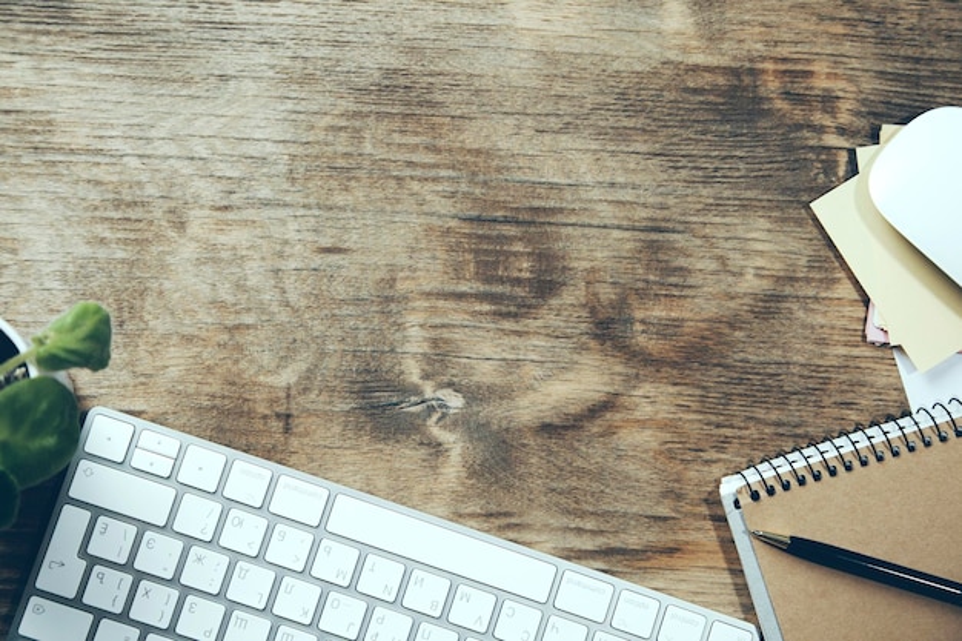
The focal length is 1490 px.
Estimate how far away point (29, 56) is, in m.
0.653
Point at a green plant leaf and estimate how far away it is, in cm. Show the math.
Pixel: (76, 340)
Edges: (34, 360), (109, 322)
Size in the image = √((109 − 34)² + (360 − 322)²) = 84 px
Physical size ≈ 3.0 cm
Distance = focal length × physical size / size in the image = 1490 × 3.0 / 84 = 53.2 cm
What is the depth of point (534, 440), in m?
0.658
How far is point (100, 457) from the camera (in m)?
0.622
